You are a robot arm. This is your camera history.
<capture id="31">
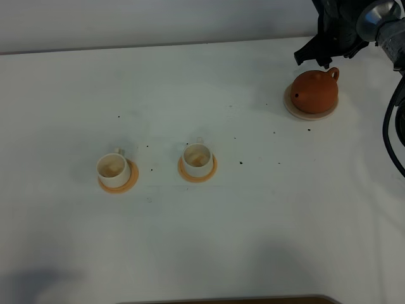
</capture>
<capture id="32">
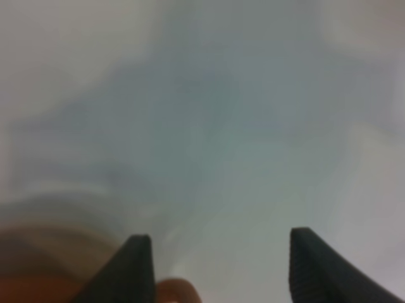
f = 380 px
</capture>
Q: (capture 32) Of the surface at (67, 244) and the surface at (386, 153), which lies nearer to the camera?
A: The surface at (67, 244)
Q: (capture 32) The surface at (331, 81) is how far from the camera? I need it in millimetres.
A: 213 mm
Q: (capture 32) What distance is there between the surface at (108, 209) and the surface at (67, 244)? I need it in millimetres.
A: 24 mm
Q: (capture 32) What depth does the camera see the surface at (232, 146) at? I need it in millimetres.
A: 197 mm
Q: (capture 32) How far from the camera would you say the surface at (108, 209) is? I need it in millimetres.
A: 179 mm
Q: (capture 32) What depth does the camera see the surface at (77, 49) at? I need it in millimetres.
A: 169 mm
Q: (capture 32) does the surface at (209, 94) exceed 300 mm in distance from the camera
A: No
